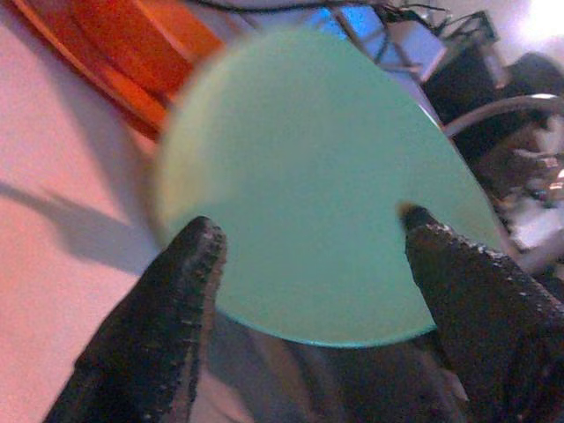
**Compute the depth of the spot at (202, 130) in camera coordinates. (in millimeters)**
The spot at (202, 130) sits about 169 millimeters away.

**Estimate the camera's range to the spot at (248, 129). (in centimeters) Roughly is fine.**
19 centimeters, roughly.

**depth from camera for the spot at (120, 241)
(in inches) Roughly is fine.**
That's 6 inches.

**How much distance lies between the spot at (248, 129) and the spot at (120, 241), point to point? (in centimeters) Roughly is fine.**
It's about 8 centimeters.

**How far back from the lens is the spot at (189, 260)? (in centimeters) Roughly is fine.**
8 centimeters.

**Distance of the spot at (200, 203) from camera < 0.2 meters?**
Yes.

